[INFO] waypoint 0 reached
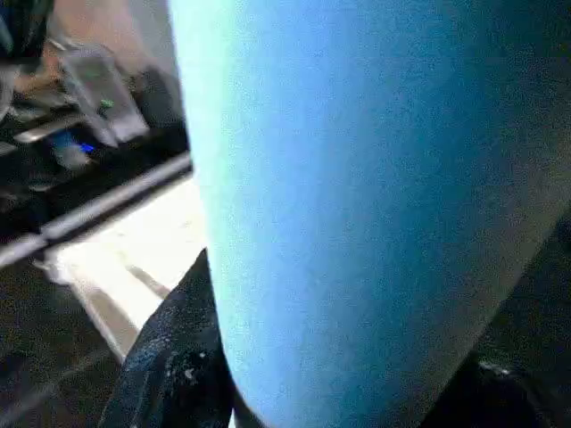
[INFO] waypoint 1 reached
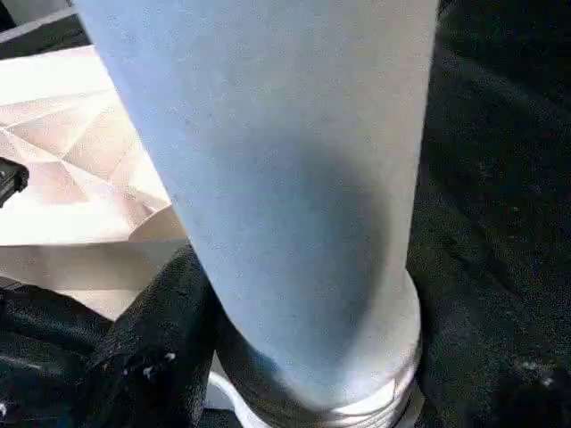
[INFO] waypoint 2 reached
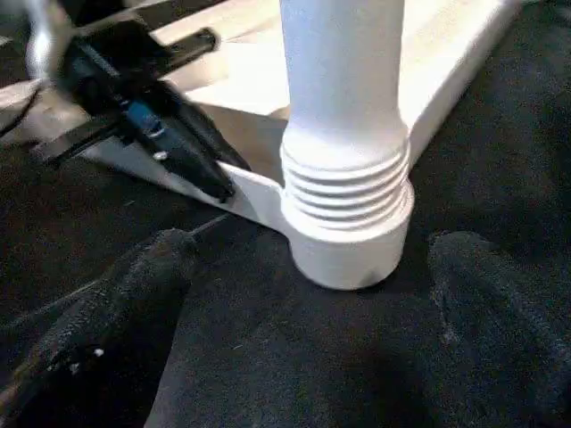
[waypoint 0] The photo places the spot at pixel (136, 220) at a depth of 0.511 m.
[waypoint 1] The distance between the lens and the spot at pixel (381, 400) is 0.083 m.
